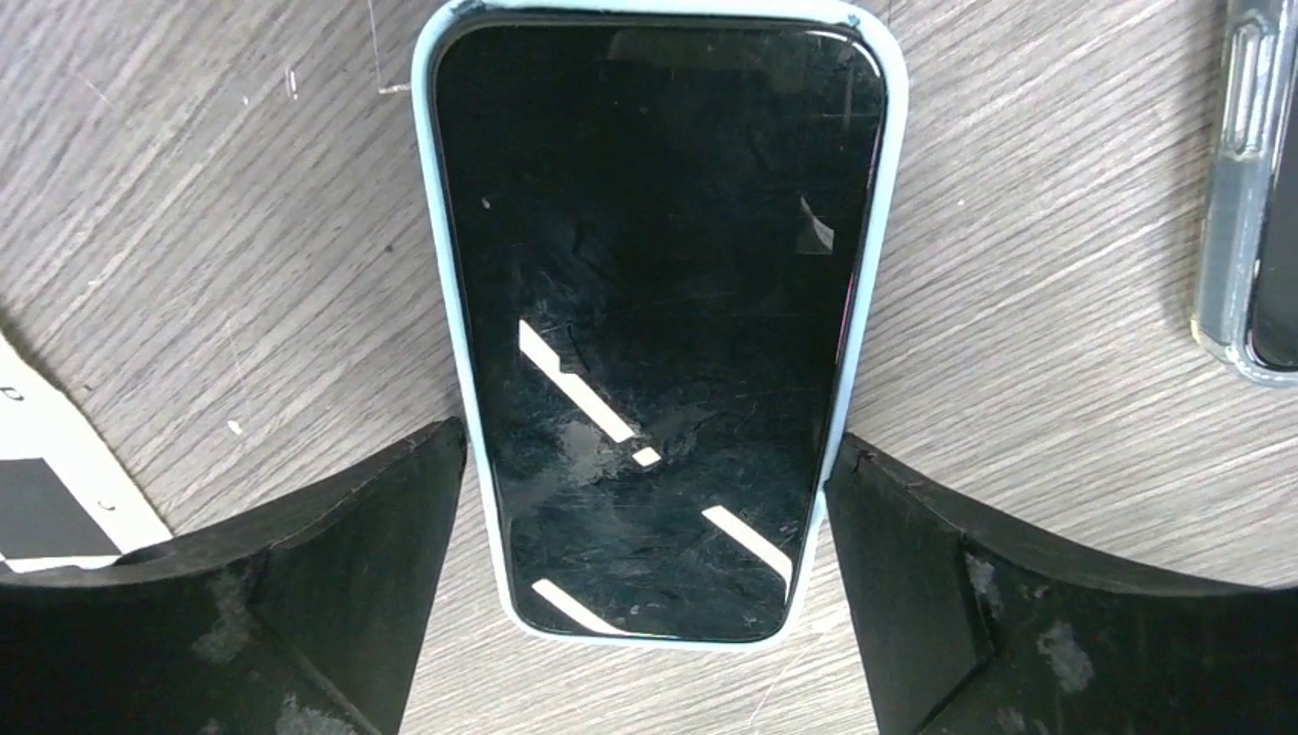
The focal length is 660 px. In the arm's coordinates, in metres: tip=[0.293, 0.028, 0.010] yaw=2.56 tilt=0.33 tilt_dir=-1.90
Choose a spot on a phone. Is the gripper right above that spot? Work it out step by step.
Phone: at (660, 138)
Spot straight below the gripper: (639, 444)
Gap right in the image ≈ 0.005 m
Gap up in the image ≈ 0.069 m
Image right, in the arm's axes = (cos(yaw), sin(yaw)) = (cos(2.56), sin(2.56)) = (-0.836, 0.549)
Image up, in the arm's axes = (-sin(yaw), cos(yaw)) = (-0.549, -0.836)
Move = gap right × image right + gap up × image up = 0.005 × (-0.836, 0.549) + 0.069 × (-0.549, -0.836) = (-0.042, -0.055) m
Goal = tip + move = (0.293, 0.028) + (-0.042, -0.055) = (0.251, -0.027) m
Length of the move = √((-0.042)² + (-0.055)²) = 0.069 m
Lined up (within 0.02 m)? 0.069 ≥ 0.02, so no
